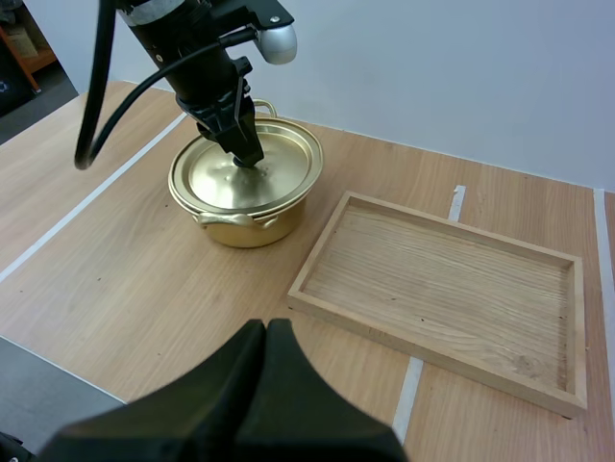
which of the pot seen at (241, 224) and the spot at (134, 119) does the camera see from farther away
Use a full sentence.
In this photo, of the pot seen at (241, 224) and the spot at (134, 119), the more distant one is the spot at (134, 119).

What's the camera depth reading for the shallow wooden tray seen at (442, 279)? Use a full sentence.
The z-distance from the camera to the shallow wooden tray seen at (442, 279) is 38.5 cm.

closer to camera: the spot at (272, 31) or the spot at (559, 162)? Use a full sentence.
Of the spot at (272, 31) and the spot at (559, 162), the one in front from the camera's view is the spot at (272, 31).

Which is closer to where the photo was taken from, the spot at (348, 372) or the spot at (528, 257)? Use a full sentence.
Weighing the spot at (348, 372) against the spot at (528, 257) for camera distance, the nearer is the spot at (348, 372).

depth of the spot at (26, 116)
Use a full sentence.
In camera coordinates, the spot at (26, 116) has a depth of 194.0 cm.

